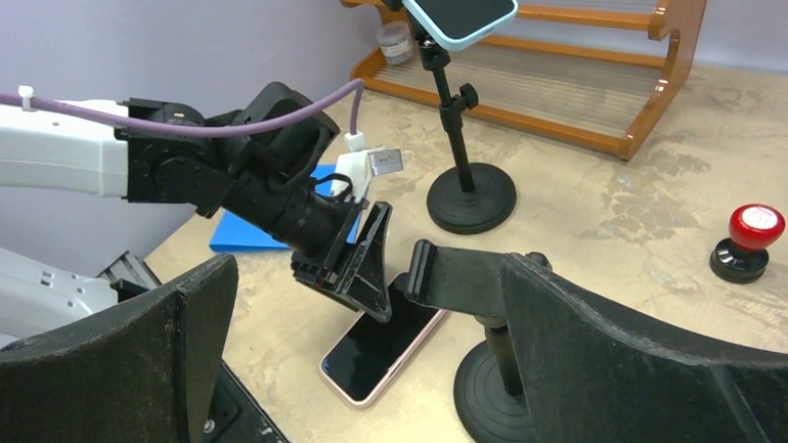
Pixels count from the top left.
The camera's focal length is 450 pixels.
L/R of the red-topped knob at (757, 222) w.r.t. gripper ... Right.
the phone at (371, 352) lateral displacement ... Right: 0.1 cm.
gripper advance to level with the red-topped knob at (757, 222) ... 14.2 cm.
